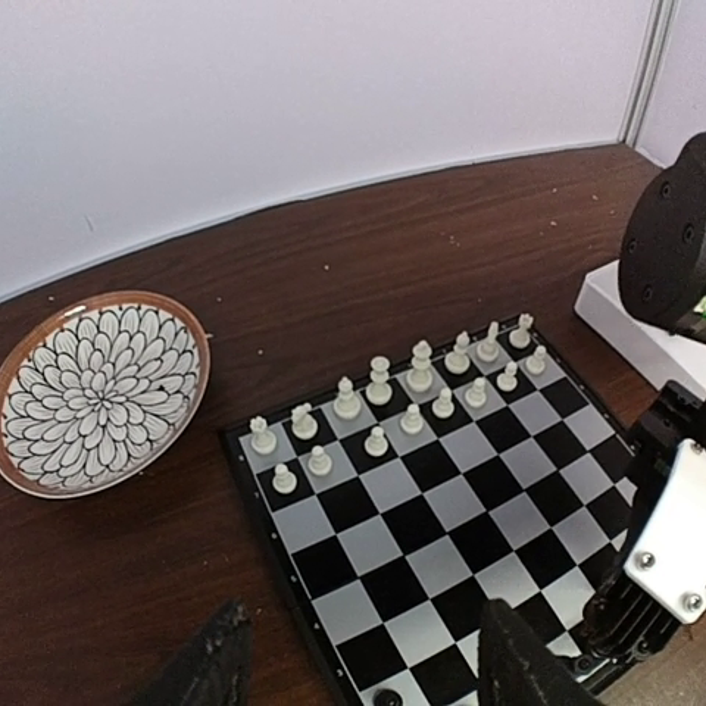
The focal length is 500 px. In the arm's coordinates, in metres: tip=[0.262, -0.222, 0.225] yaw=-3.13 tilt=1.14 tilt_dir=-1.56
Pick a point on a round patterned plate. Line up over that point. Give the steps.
Round patterned plate: pixel (90, 397)
Where the gripper would land: (360, 689)
Gap right in the image ≈ -0.233 m
Gap up in the image ≈ 0.205 m
Image right, in the arm's axes = (cos(yaw), sin(yaw)) = (cos(-3.13), sin(-3.13)) = (-1.000, -0.012)
Image up, in the arm's axes = (-sin(yaw), cos(yaw)) = (0.012, -1.000)
Move = gap right · image right + gap up · image up = -0.233 · (-1.000, -0.012) + 0.205 · (0.012, -1.000) = (0.235, -0.202) m
Goal = tip + move = (0.262, -0.222) + (0.235, -0.202) = (0.497, -0.424) m
Length of the move = √(0.235² + (-0.202)²) = 0.310 m
Lined up before the move (within 0.02 m)? 0.310 ≥ 0.02, so no
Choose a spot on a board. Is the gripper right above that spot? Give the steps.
Board: pixel (499, 503)
Where the gripper would land: (360, 689)
Gap right in the image ≈ 0.090 m
Gap up in the image ≈ 0.118 m
Image right, in the arm's axes = (cos(yaw), sin(yaw)) = (cos(-3.13), sin(-3.13)) = (-1.000, -0.012)
Image up, in the arm's axes = (-sin(yaw), cos(yaw)) = (0.012, -1.000)
Move = gap right · image right + gap up · image up = 0.090 · (-1.000, -0.012) + 0.118 · (0.012, -1.000) = (-0.089, -0.119) m
Goal = tip + move = (0.262, -0.222) + (-0.089, -0.119) = (0.173, -0.341) m
Length of the move = √((-0.089)² + (-0.119)²) = 0.149 m
Lined up (within 0.02 m)? 0.149 ≥ 0.02, so no
